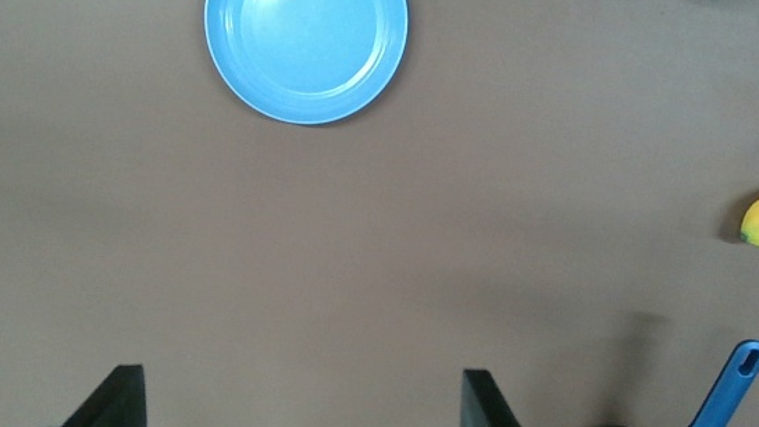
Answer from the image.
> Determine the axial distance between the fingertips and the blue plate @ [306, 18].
402 millimeters
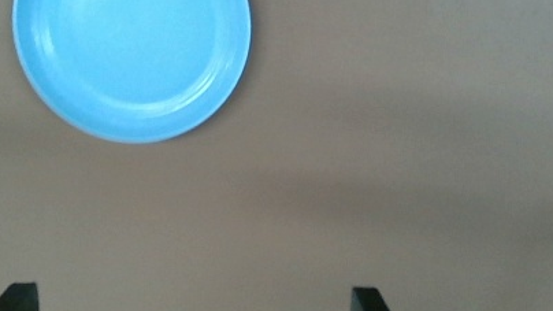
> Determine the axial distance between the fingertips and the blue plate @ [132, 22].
314 millimeters
